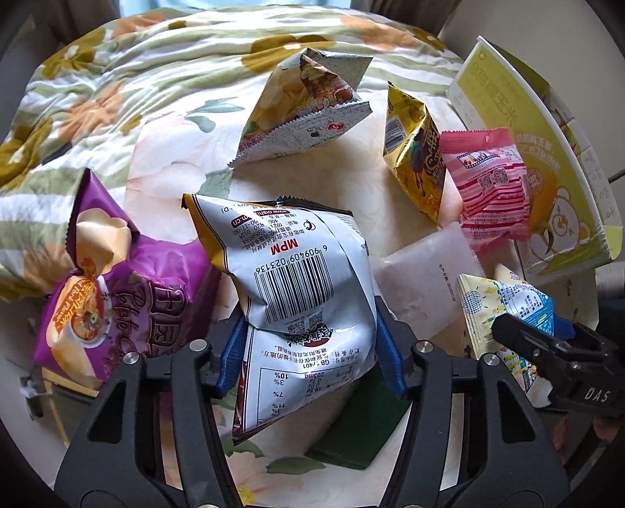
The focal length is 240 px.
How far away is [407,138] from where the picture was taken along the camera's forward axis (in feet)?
0.522

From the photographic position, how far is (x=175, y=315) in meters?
0.103

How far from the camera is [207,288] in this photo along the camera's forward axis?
0.436 feet

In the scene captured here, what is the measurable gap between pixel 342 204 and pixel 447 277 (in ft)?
0.332

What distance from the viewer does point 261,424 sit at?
0.224ft

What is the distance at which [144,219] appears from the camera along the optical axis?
0.162 m

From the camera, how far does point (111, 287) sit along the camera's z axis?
79 millimetres

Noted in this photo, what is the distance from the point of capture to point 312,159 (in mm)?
207

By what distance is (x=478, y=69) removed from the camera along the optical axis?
199 millimetres

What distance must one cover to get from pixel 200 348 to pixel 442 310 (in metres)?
0.149

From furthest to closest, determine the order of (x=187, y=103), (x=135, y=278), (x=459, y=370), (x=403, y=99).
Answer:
1. (x=187, y=103)
2. (x=403, y=99)
3. (x=135, y=278)
4. (x=459, y=370)

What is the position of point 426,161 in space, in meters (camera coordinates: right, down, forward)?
(0.093, -0.064, 0.174)

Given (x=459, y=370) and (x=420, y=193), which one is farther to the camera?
(x=420, y=193)

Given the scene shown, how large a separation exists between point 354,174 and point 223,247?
152mm

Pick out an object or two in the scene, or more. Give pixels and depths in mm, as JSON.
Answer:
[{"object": "floral cloth", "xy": [156, 77], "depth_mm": 466}, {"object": "purple chip bag", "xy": [117, 297], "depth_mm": 80}, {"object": "silver snack bag", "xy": [301, 297], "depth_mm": 91}, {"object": "flat white packet", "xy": [425, 281], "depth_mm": 149}, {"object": "grey-yellow bag", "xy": [308, 109], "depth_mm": 149}]

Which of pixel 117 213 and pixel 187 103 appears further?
pixel 187 103

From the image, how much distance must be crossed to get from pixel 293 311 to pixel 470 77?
0.361 metres

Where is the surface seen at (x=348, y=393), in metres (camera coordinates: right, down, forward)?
(0.026, 0.110, 0.146)
